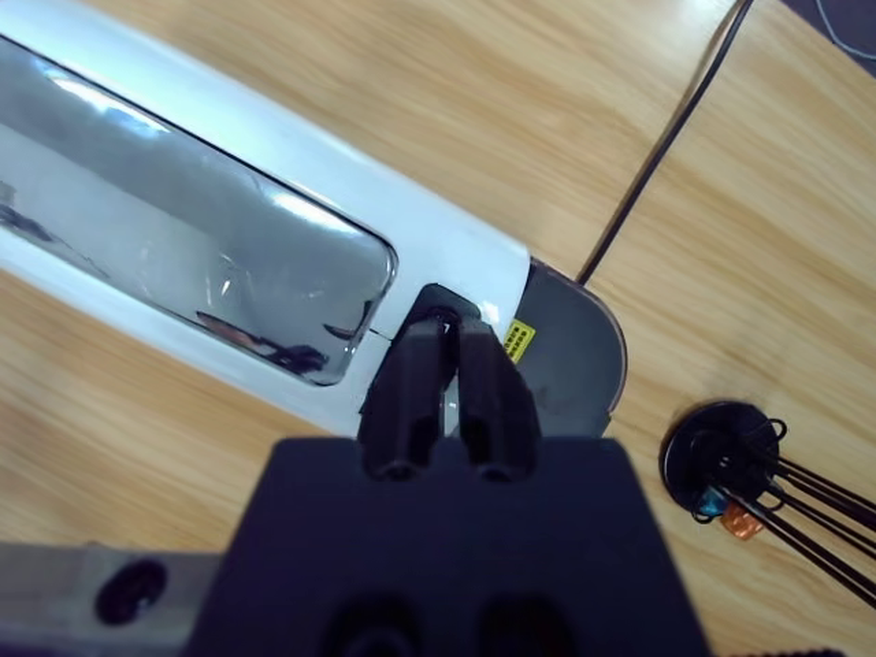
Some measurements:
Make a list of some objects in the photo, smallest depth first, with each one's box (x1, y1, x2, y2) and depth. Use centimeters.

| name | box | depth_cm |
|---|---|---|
| white toaster | [0, 0, 626, 435] | 11.5 |
| black round stand | [660, 401, 786, 517] | 36.0 |

